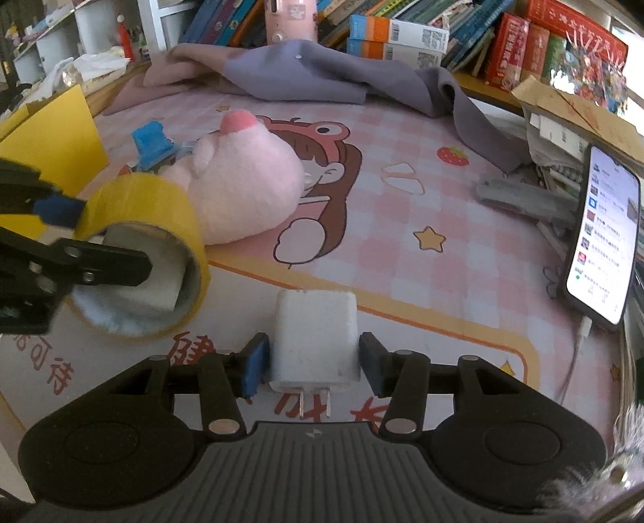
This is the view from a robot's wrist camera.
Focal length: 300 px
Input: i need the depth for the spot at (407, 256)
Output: 20.2 cm
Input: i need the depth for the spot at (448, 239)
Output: 21.1 cm
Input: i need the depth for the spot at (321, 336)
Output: 12.6 cm
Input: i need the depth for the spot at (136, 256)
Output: 12.3 cm
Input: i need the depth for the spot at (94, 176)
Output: 28.1 cm
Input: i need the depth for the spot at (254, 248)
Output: 20.7 cm
